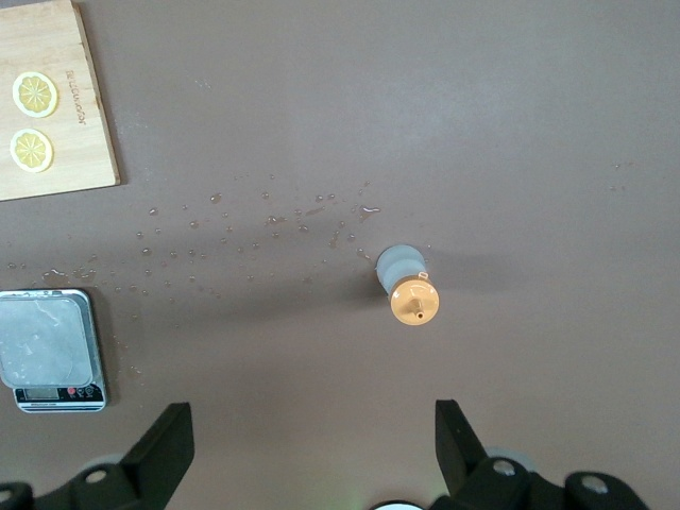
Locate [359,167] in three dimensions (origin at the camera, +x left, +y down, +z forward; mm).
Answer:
(-24, -125, 576)

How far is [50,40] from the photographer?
0.538 metres

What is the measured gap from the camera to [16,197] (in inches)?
23.11

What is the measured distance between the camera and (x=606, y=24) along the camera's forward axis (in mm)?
523

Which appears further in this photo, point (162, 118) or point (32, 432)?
point (32, 432)

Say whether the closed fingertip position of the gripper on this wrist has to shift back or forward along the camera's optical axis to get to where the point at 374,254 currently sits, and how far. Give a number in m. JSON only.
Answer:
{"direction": "forward", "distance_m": 0.439}

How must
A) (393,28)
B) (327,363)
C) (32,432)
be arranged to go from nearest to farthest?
(393,28)
(327,363)
(32,432)

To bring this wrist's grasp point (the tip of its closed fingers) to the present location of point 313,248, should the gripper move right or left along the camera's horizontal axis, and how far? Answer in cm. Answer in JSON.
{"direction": "left", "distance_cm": 3.1}

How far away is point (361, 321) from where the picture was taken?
626 mm

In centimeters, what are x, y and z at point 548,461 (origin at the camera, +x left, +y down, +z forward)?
(-33.7, 33.5, 66.6)

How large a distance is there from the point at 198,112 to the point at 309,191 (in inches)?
7.44

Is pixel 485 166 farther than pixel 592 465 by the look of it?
No

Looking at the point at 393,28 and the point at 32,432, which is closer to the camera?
the point at 393,28

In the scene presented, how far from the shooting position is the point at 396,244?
1.965ft

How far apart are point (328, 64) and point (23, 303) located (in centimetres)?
56.0

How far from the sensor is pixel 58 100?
1.818 feet

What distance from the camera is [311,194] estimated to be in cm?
58.8

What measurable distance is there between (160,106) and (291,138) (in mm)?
187

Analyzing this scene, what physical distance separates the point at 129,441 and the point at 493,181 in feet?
2.354

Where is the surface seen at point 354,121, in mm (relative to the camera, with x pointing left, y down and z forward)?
(-16, -185, 563)

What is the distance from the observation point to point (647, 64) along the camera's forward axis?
53.1 cm

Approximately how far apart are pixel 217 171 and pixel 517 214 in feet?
1.417

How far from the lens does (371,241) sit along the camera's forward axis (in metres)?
0.599

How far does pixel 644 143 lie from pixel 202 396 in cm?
75.2

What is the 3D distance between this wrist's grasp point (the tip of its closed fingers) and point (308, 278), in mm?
453

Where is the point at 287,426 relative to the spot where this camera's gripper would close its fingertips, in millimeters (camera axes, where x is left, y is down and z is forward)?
(80, 218, 507)

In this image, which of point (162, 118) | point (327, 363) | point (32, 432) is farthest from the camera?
point (32, 432)
